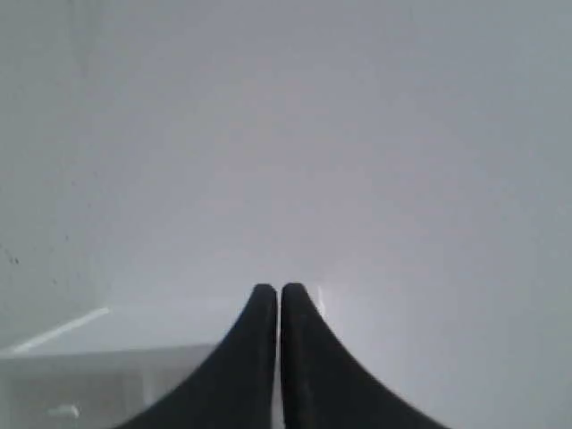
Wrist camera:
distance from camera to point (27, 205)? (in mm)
743 mm.
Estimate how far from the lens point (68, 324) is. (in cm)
61.0 cm.
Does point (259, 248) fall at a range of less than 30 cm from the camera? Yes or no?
No.
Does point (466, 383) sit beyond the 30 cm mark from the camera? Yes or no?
Yes.
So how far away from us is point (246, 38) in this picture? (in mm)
686 mm.
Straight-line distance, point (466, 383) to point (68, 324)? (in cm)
57.2 cm.
